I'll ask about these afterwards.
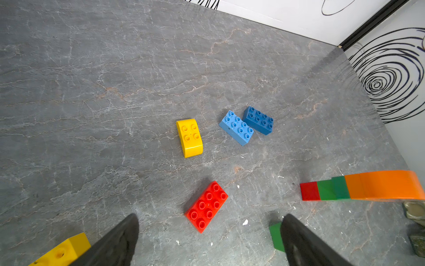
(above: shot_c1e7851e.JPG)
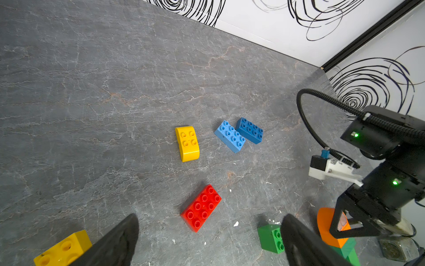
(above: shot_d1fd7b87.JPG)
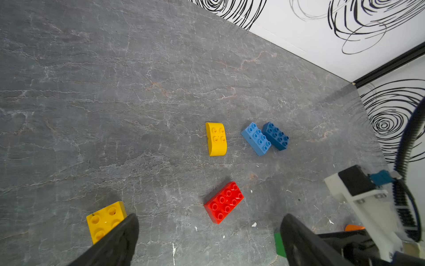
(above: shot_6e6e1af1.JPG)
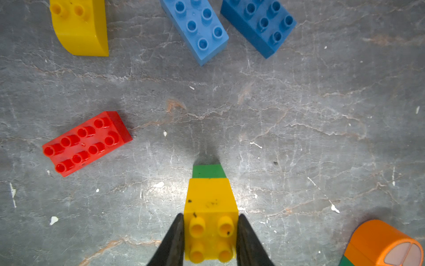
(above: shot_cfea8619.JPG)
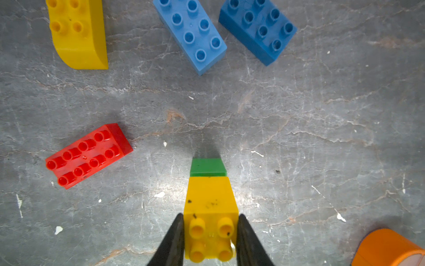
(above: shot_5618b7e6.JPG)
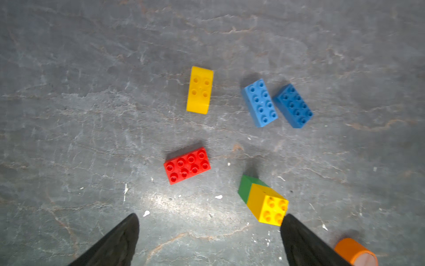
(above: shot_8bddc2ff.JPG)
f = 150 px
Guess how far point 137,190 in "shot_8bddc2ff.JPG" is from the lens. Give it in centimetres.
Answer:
22.6
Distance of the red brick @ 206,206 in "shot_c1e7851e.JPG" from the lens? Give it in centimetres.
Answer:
21.8
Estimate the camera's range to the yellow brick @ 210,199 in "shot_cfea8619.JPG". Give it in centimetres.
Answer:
9.3
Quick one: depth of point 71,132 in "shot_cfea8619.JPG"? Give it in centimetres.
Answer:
13.1
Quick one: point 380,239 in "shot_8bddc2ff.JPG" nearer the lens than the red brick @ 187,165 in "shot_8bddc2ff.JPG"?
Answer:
No
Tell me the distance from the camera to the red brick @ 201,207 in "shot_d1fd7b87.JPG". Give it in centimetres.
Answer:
23.6
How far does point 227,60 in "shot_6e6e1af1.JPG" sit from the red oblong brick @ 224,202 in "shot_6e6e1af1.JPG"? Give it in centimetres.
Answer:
32.6
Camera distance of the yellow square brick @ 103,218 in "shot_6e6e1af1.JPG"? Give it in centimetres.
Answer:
16.2
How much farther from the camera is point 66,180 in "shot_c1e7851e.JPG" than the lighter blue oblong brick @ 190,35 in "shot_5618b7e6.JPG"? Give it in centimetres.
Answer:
6.6
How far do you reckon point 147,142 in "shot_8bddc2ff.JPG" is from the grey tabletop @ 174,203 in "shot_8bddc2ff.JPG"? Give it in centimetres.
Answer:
9.9
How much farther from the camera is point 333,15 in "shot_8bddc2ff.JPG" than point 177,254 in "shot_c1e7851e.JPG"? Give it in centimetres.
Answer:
5.9
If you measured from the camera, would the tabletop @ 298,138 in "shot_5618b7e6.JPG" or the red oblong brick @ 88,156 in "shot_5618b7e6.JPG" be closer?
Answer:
red oblong brick
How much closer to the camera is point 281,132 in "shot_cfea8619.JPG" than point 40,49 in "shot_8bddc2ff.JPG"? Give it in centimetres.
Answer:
2.7
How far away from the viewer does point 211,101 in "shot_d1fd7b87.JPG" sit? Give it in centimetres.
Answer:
35.2
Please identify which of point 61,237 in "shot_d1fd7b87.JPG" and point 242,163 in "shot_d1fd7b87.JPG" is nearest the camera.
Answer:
point 61,237 in "shot_d1fd7b87.JPG"
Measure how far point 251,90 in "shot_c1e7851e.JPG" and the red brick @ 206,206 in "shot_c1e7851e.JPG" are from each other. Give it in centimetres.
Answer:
26.8
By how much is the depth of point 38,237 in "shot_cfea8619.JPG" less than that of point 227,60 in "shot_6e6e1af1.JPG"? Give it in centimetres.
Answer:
23.2
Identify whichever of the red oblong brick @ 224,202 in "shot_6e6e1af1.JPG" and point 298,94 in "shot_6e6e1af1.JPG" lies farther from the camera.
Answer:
point 298,94 in "shot_6e6e1af1.JPG"
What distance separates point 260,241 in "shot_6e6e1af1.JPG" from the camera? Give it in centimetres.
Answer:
26.6
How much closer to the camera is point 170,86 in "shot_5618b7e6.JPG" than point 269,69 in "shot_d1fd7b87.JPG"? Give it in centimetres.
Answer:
36.7
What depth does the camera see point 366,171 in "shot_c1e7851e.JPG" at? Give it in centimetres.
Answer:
40.2
